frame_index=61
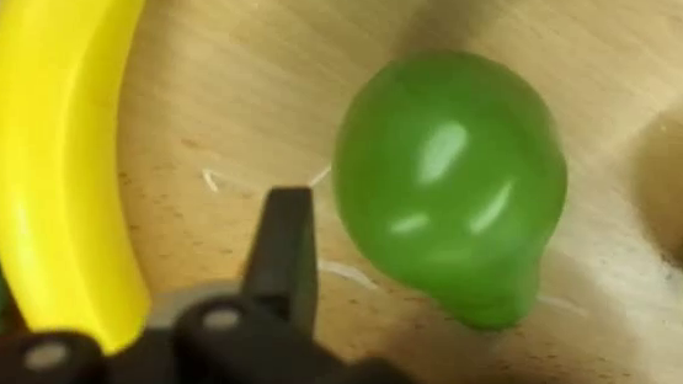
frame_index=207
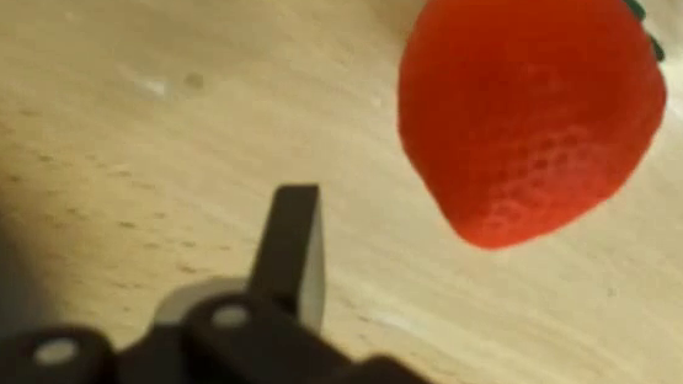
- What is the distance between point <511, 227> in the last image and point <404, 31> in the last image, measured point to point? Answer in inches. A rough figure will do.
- 2 inches
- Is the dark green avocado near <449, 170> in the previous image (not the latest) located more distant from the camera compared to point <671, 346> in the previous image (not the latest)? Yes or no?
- no
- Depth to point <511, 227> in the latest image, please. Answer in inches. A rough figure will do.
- 6 inches
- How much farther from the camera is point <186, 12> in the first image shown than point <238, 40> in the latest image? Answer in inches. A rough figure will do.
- 4 inches
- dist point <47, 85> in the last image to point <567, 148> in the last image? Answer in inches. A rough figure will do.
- 4 inches
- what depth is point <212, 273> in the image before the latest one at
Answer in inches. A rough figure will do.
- 12 inches
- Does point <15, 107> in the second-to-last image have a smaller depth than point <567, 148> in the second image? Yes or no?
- no
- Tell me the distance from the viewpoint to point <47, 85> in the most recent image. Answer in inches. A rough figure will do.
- 7 inches
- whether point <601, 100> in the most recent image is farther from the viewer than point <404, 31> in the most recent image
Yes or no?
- no
